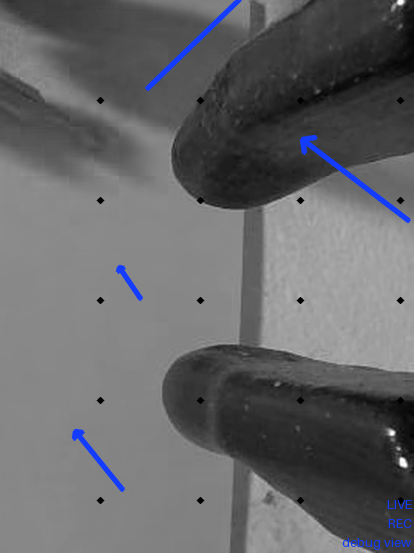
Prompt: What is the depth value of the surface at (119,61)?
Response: approximately 8.5 inches

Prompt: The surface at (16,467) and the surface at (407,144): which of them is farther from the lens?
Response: the surface at (16,467)

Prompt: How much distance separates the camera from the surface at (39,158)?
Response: approximately 7.7 inches

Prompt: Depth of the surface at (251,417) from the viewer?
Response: approximately 2.8 inches

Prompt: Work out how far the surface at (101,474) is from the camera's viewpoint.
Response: approximately 7.5 inches

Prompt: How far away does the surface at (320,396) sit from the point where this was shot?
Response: approximately 2.5 inches

